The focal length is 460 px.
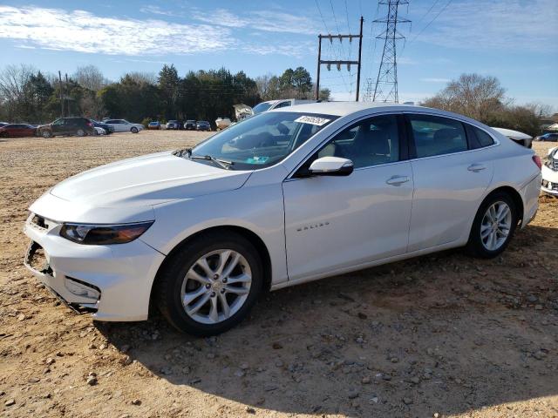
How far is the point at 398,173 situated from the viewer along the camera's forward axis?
3.92m

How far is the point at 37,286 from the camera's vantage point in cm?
402

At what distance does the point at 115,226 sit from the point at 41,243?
61cm

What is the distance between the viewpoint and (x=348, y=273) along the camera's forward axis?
4516 mm

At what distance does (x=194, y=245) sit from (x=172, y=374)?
82cm

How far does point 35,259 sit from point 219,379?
1584 millimetres

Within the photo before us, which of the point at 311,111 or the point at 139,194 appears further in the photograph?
the point at 311,111

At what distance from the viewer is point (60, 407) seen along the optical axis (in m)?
2.55

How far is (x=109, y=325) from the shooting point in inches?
134

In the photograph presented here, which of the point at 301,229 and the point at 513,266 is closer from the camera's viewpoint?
the point at 301,229

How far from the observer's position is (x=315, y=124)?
3842 mm

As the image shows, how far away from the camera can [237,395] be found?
2.69 metres

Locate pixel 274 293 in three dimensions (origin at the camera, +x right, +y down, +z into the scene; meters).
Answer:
(-0.04, 0.74, 4.08)

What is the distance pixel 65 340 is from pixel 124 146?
20512mm

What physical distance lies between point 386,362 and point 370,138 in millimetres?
1863

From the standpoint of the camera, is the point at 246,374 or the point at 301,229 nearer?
the point at 246,374

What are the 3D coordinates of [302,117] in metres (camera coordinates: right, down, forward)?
(0.20, -0.81, 4.07)

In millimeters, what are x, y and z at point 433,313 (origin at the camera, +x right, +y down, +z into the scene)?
(1239, 841, 3697)

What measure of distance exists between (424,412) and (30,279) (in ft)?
11.5

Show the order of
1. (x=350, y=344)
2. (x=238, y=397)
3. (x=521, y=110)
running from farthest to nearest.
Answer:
(x=521, y=110) → (x=350, y=344) → (x=238, y=397)

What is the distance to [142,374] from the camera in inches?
113

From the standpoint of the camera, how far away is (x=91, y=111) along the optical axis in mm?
74062

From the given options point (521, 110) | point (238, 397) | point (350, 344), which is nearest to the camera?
point (238, 397)
